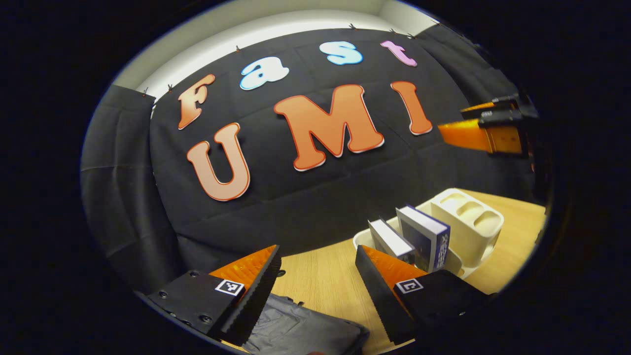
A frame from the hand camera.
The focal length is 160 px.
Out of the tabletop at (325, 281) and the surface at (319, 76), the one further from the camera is the surface at (319, 76).
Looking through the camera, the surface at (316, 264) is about 22.6 inches away.
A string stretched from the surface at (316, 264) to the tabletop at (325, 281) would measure 5.1 inches.
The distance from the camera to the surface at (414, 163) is 22.3 inches.
